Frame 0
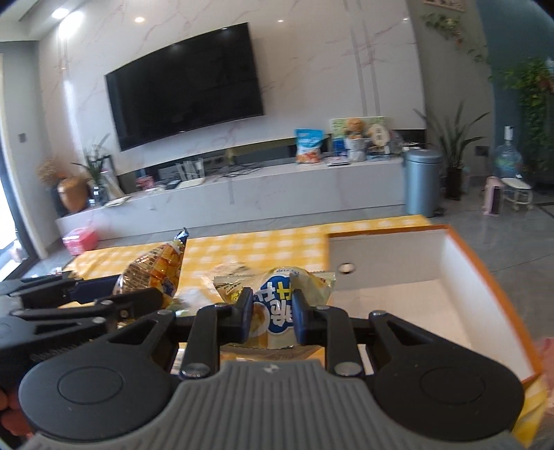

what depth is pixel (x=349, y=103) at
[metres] ~1.59 meters
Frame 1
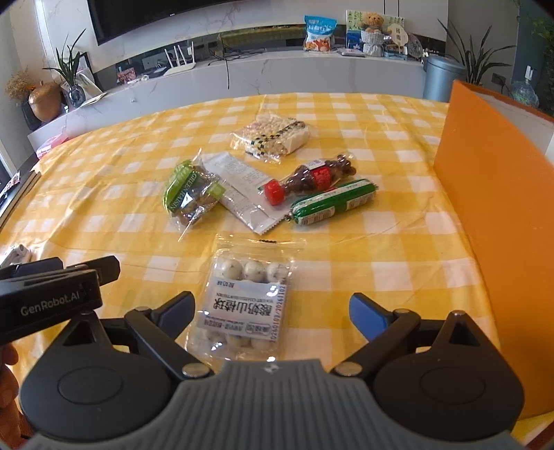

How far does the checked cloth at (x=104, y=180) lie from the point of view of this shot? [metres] ~0.33 meters
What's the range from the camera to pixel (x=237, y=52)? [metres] ~1.35 meters
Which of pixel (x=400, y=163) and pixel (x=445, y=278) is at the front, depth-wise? pixel (x=445, y=278)
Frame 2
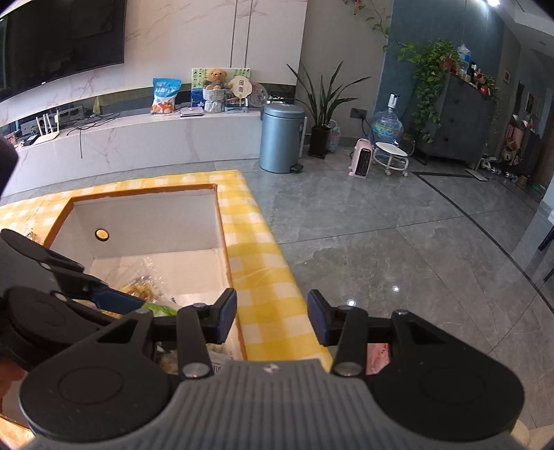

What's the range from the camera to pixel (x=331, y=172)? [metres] ~1.66 meters
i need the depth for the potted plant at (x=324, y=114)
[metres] ~1.67 meters
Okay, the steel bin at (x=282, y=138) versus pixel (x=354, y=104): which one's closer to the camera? the steel bin at (x=282, y=138)
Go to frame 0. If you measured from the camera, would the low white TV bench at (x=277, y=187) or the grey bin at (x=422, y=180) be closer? the grey bin
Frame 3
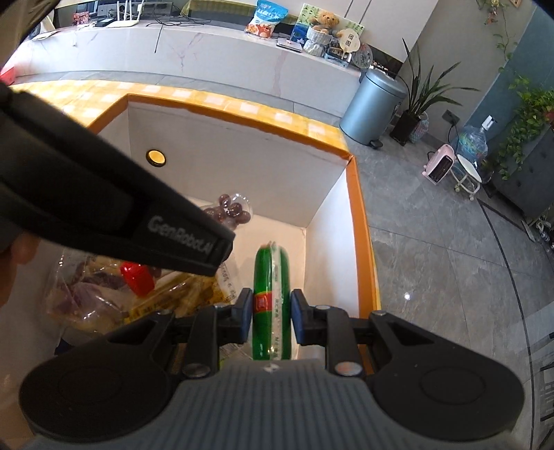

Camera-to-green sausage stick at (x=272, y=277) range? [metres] ~0.14 meters
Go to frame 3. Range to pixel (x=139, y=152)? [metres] ~0.23 meters
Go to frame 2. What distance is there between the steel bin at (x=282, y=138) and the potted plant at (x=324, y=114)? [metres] ~0.49 meters
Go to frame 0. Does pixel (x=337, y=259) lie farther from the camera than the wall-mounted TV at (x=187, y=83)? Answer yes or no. no
